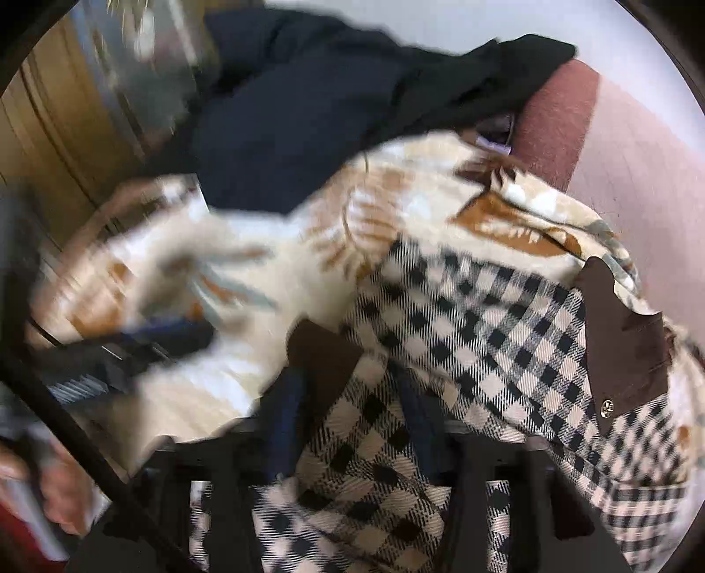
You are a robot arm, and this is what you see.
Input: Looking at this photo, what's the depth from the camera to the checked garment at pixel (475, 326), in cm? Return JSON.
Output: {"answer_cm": 17.7}
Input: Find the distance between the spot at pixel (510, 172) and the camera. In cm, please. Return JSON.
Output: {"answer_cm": 22.9}
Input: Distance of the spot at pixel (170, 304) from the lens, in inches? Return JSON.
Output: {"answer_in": 8.4}
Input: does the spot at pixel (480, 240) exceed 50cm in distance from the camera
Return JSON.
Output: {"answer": false}
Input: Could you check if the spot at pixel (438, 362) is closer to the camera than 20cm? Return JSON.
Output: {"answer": true}
